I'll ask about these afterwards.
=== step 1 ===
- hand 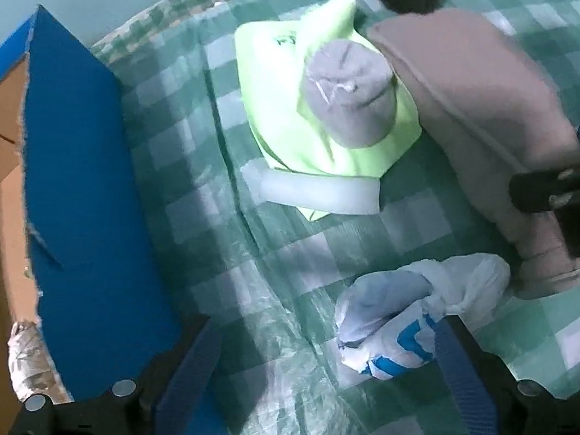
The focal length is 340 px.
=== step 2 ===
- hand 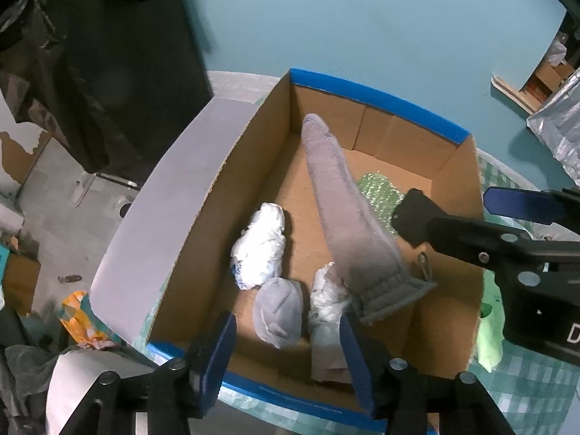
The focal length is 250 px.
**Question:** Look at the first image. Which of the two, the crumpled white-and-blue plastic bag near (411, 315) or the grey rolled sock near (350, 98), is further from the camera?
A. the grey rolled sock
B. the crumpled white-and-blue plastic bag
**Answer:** A

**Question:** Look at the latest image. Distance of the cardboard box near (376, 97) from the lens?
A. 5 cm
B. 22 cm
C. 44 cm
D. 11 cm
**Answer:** B

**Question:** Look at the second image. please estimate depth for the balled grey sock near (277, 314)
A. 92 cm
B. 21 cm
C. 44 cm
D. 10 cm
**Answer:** B

